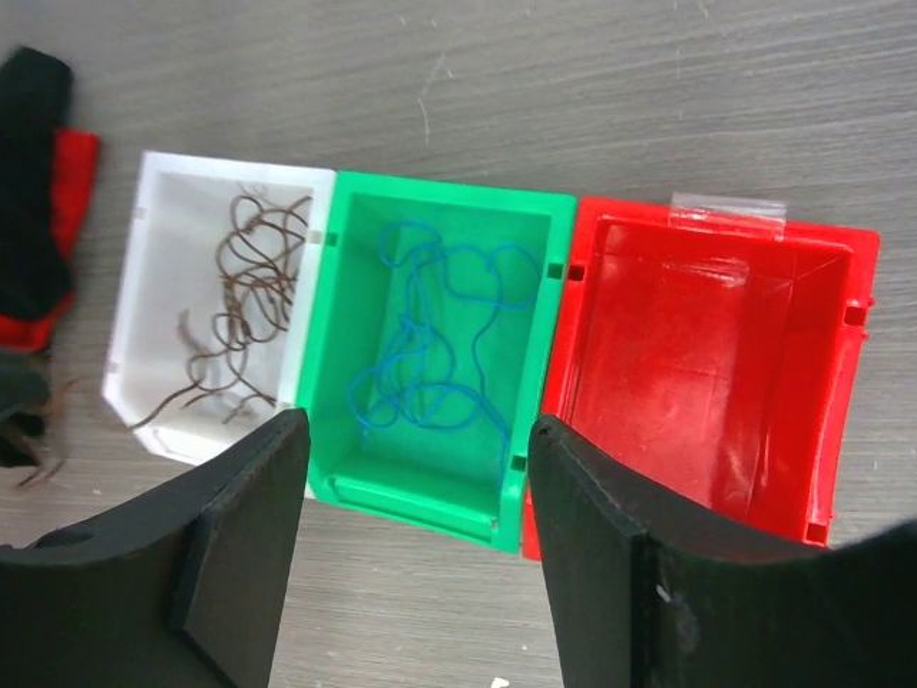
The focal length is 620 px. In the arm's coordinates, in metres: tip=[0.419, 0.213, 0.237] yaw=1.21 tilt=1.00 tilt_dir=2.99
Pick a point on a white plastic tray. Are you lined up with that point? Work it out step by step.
White plastic tray: at (191, 187)
Going straight down, the gripper lands at: (536, 416)
Offset right in the picture ≈ -0.192 m
Offset up in the picture ≈ 0.134 m
Picture right, in the arm's axes = (cos(yaw), sin(yaw)) = (cos(1.21), sin(1.21)) = (0.353, 0.936)
Picture up, in the arm's axes = (-sin(yaw), cos(yaw)) = (-0.936, 0.353)
Move = offset right × picture right + offset up × picture up = -0.192 × (0.353, 0.936) + 0.134 × (-0.936, 0.353) = (-0.193, -0.132) m
Goal = tip + move = (0.419, 0.213) + (-0.193, -0.132) = (0.226, 0.081) m
Distance to move = √((-0.193)² + (-0.132)²) = 0.234 m
Lined up (within 0.02 m)? 0.234 ≥ 0.02, so no
